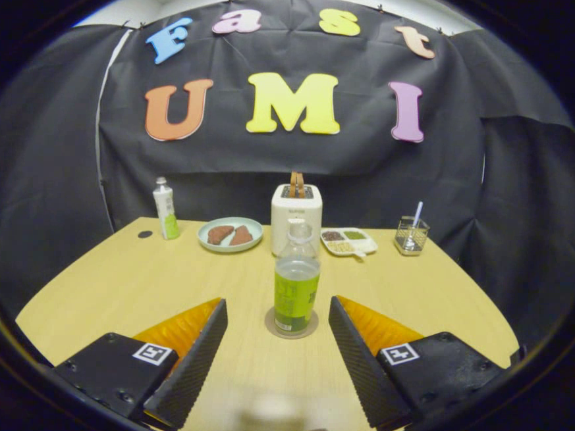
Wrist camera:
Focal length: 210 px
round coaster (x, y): (291, 334)
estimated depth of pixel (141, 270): 41.4 cm.
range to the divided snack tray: 57.2 cm.
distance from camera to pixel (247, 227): 64.5 cm.
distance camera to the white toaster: 45.6 cm.
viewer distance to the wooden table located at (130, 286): 35.1 cm.
